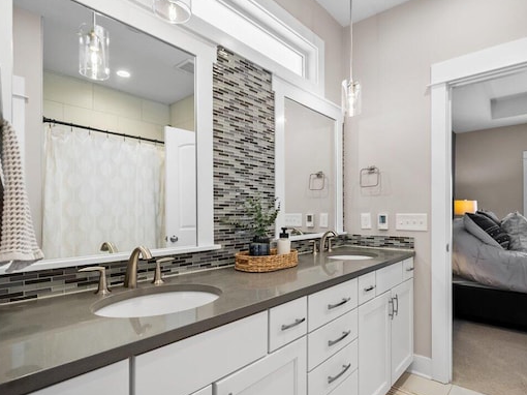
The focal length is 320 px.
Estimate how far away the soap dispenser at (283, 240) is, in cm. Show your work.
Edge pixels: (283, 227), (283, 254)
Actual span ≈ 15.5 cm
Span in pixels = 254 - 227 = 27 px
Depth = focal length * actual span / span in pixels = 320 * 15.5 / 27 = 183.7 cm
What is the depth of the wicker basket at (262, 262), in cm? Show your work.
Edge pixels: (234, 263), (298, 258)
Actual span ≈ 32.4 cm
Span in pixels = sqrt((298 - 234)^2 + (263 - 258)^2) = 64 px
Depth = focal length * actual span / span in pixels = 320 * 32.4 / 64 = 162.0 cm
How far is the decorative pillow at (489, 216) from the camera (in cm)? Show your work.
Edge pixels: (476, 210), (500, 222)
Actual span ≈ 31.1 cm
Span in pixels = sqrt((500 - 476)^2 + (222 - 210)^2) = 27 px
Depth = focal length * actual span / span in pixels = 320 * 31.1 / 27 = 368.6 cm
